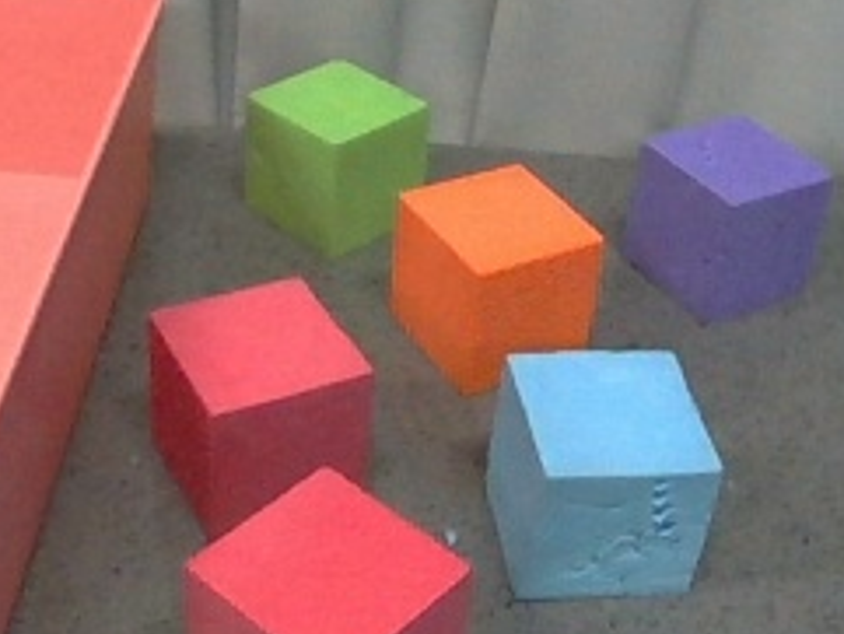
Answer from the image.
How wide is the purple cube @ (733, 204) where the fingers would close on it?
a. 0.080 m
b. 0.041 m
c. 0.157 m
a.
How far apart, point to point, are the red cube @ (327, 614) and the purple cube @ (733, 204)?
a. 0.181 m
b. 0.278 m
b.
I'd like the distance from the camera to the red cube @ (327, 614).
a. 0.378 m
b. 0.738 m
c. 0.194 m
a.
